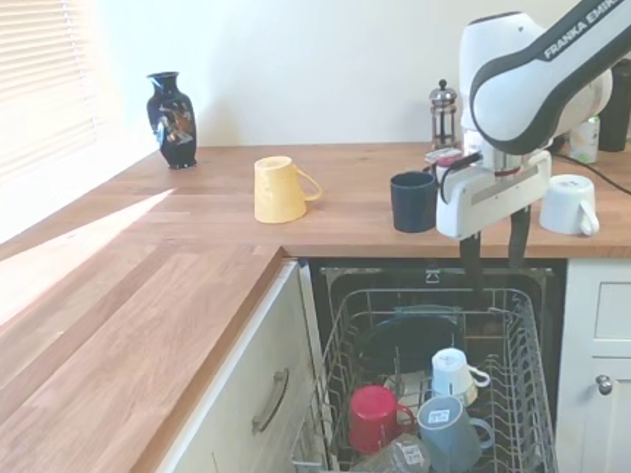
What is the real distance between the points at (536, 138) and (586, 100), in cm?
8.4
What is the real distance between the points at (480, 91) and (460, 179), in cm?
14.2
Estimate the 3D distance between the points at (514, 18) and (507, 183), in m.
0.209
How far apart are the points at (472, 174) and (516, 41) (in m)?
0.163
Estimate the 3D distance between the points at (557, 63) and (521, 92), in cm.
4.2
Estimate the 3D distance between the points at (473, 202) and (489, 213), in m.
0.038
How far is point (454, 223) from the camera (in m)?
0.712
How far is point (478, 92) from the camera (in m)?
0.595
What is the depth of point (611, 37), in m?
0.505
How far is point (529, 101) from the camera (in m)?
0.561
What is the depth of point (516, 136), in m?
0.581
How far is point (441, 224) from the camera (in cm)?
73.0
